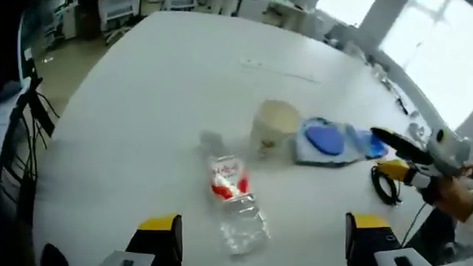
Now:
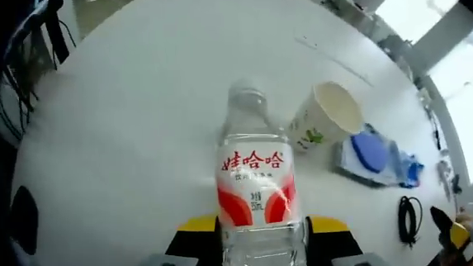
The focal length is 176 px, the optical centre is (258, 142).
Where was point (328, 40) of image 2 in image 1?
[270, 55]
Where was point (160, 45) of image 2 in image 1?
[133, 102]
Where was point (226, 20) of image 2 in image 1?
[179, 66]
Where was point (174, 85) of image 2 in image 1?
[155, 133]
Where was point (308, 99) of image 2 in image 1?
[254, 116]
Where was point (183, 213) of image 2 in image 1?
[189, 224]
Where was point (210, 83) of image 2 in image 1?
[181, 124]
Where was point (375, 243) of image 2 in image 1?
[356, 211]
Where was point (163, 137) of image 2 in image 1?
[158, 174]
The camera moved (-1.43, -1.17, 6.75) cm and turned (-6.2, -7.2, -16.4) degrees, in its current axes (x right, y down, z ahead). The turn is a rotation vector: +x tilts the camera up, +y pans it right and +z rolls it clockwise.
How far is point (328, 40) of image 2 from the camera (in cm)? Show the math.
Match in image 1: (270, 55)
Lens distortion: too large to triangulate
Depth ≈ 45.3 cm
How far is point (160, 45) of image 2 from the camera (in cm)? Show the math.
Match in image 1: (133, 102)
Lens distortion: too large to triangulate
Depth ≈ 22.2 cm
